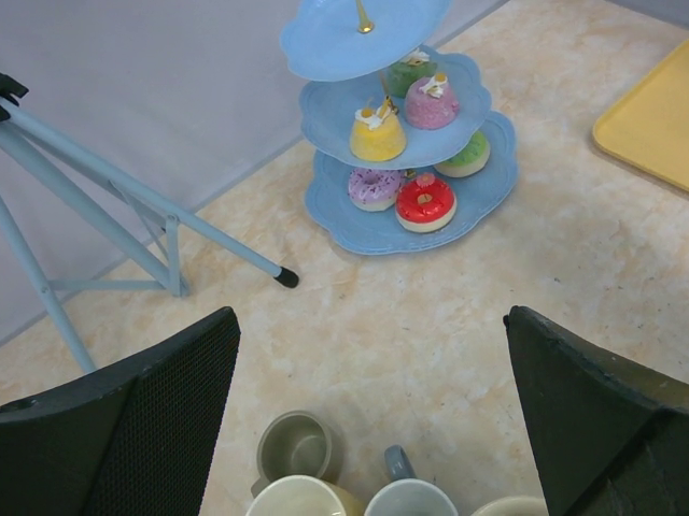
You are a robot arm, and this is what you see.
Based on this photo, what's the distance between the small grey mug at x=294, y=446 and pixel x=673, y=243?
[A] 0.177 m [B] 0.618 m [C] 0.408 m [D] 0.269 m
C
In three-dimensional space, how far apart are pixel x=380, y=483 and pixel x=329, y=306?
[A] 0.380 m [B] 0.267 m [C] 0.188 m
C
What's the camera depth reading for pixel x=329, y=306?
[A] 0.821 m [B] 2.096 m [C] 1.312 m [D] 0.514 m
D
How far into the scene is the small grey mug at x=294, y=446, counting from the camera?
[A] 0.262 m [B] 0.430 m
B
